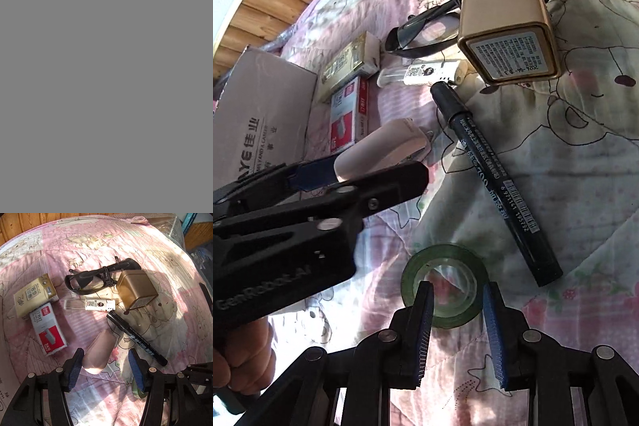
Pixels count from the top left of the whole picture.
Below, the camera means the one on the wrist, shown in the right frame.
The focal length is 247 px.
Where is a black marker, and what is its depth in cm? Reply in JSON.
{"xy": [494, 184], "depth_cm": 12.1}
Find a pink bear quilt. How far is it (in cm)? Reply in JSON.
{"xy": [638, 184], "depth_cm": 9.5}
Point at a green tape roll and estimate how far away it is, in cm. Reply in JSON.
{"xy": [444, 284], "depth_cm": 14.2}
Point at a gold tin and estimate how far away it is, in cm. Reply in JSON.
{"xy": [508, 31], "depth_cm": 8.7}
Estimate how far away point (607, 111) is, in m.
0.102
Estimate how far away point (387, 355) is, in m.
0.070
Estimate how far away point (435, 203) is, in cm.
14.9
